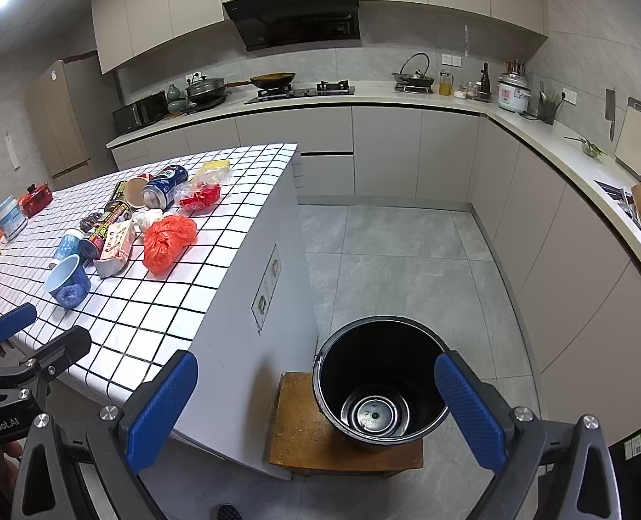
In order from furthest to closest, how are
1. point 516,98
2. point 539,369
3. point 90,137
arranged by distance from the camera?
1. point 90,137
2. point 516,98
3. point 539,369

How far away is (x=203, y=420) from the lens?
0.971 feet

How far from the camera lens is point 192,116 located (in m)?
1.746

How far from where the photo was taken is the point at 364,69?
5.977ft

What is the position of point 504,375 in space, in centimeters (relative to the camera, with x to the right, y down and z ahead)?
(83.4, 50.9, 100.1)

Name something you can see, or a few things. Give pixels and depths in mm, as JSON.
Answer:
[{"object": "black bin", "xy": [380, 382], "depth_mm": 615}, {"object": "orange bag", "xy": [168, 238], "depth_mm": 353}, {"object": "low wooden stool", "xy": [304, 432], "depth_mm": 570}, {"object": "rice cooker", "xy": [514, 92], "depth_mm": 1287}]

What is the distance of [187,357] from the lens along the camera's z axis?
0.336ft

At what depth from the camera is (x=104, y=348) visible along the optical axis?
25.9 centimetres

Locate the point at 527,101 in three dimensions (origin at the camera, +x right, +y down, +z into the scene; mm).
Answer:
(1400, -1093, 1299)

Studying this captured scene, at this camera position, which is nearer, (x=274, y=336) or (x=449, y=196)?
(x=274, y=336)

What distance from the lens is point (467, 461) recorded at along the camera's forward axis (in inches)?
29.68

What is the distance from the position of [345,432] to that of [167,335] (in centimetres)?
28.0

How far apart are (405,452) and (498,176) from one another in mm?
1504

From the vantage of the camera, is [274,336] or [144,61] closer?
[274,336]

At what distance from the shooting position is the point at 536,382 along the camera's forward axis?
2.932ft

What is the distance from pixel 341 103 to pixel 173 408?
181.8 cm

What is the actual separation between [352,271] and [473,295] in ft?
2.250

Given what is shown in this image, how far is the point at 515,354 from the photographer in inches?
41.88
